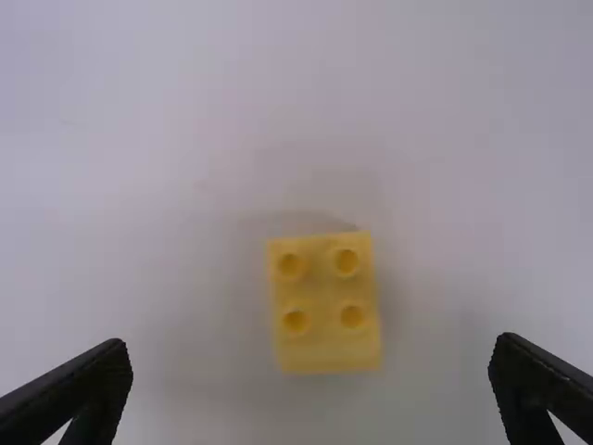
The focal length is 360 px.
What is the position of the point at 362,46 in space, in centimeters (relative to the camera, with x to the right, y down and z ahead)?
(2.0, -6.1, 12.2)

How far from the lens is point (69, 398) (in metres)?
0.070

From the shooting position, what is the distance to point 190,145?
129 millimetres

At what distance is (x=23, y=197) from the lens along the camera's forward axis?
0.441ft

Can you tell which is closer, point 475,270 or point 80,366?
point 80,366

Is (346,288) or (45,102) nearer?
(346,288)

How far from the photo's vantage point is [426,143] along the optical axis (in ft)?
0.395

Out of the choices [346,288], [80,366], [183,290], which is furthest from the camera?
[183,290]

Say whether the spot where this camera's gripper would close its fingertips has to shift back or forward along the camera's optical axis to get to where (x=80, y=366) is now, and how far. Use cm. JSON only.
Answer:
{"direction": "back", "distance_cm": 2.1}

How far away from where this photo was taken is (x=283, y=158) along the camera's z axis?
126 mm

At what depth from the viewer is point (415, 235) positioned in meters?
0.122

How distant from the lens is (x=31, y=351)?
5.39 inches

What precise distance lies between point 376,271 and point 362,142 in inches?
1.74

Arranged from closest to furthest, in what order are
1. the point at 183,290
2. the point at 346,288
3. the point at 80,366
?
the point at 80,366
the point at 346,288
the point at 183,290

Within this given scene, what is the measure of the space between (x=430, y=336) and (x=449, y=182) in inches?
2.06

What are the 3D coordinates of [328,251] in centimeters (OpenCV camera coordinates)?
(0.7, 0.8, 10.7)

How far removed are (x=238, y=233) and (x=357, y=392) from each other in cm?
6.9

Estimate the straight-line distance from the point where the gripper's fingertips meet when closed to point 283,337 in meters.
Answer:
0.016

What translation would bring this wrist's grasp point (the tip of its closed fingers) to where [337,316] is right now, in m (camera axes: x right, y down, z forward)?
(0.009, -0.008, 0.012)

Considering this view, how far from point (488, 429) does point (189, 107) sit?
153mm

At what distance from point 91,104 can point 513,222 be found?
0.154 meters

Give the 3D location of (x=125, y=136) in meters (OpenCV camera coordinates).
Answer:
(-0.065, -0.032, 0.131)

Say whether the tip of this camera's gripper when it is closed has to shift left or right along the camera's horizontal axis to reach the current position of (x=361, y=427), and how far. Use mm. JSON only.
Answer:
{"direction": "right", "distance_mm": 20}

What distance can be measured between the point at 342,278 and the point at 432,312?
0.038 metres

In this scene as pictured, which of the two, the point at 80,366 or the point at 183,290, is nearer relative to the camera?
the point at 80,366

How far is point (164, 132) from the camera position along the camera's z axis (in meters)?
0.130

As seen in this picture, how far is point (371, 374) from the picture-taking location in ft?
0.409
